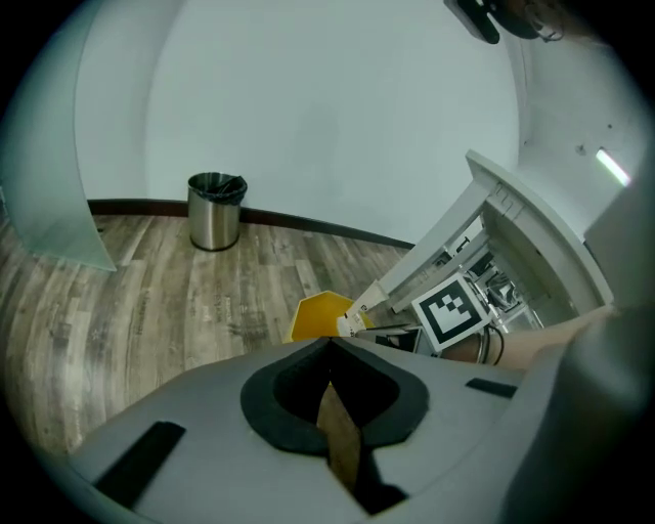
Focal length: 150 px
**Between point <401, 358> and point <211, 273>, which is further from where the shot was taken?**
Point <211, 273>.

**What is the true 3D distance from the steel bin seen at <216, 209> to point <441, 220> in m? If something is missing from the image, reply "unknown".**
About 0.742 m.

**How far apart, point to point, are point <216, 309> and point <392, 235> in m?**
About 1.641 m.

